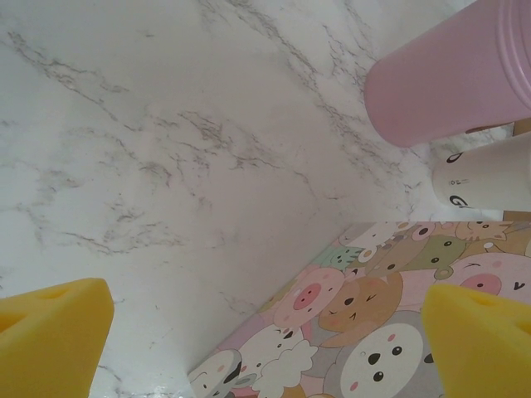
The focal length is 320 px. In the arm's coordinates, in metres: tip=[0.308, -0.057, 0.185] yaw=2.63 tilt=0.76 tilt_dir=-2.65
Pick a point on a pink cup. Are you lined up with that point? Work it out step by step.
Pink cup: at (460, 79)
Spot straight below the gripper: (167, 257)
Offset right in the image ≈ 0.209 m
Offset up in the image ≈ 0.147 m
Image right, in the arm's axes = (cos(yaw), sin(yaw)) = (cos(2.63), sin(2.63)) = (-0.872, 0.490)
Image up, in the arm's axes = (-sin(yaw), cos(yaw)) = (-0.490, -0.872)
Move = offset right × image right + offset up × image up = 0.209 × (-0.872, 0.490) + 0.147 × (-0.490, -0.872) = (-0.254, -0.026) m
Target = tip + move = (0.308, -0.057) + (-0.254, -0.026) = (0.054, -0.083) m
Length of the move = √((-0.254)² + (-0.026)²) = 0.255 m
Lined up (within 0.02 m)? 0.255 ≥ 0.02, so no
